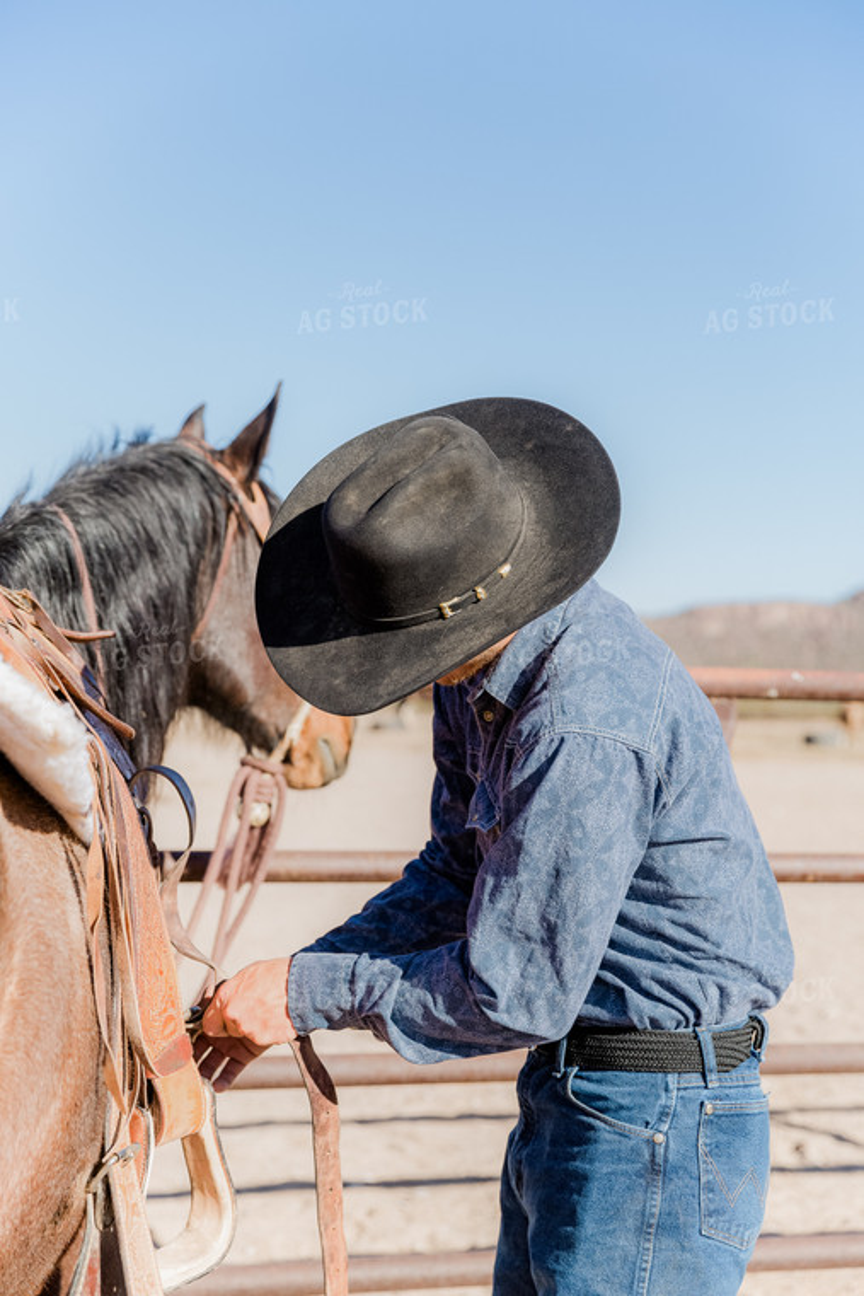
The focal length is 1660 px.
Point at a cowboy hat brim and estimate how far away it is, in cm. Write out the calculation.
Position in the image: (440, 643)
Edge pixels: (270, 657), (607, 459)
Size in the image = √((607 − 270)² + (657 − 459)²) = 391 px
Real size ≈ 37.7 cm
Distance = focal length × real size / size in the image = 1660 × 37.7 / 391 = 160.1 cm
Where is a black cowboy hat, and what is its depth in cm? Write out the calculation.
Position in the image: (430, 548)
Edge pixels: (266, 647), (597, 442)
Size in the image = √((597 − 266)² + (647 − 442)²) = 389 px
Real size ≈ 36.3 cm
Distance = focal length × real size / size in the image = 1660 × 36.3 / 389 = 154.9 cm
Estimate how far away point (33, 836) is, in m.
1.283
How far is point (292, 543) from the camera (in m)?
1.682
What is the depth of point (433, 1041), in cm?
155.0
